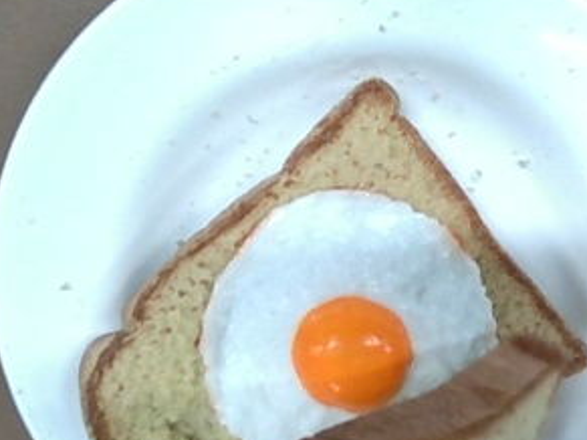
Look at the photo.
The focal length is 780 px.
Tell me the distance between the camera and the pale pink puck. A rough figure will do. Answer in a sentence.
I can't see the pale pink puck here.
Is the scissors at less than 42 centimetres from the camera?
No scissors in view, so I can't say.
Find the yolk and give the pixel.
(x=351, y=354)
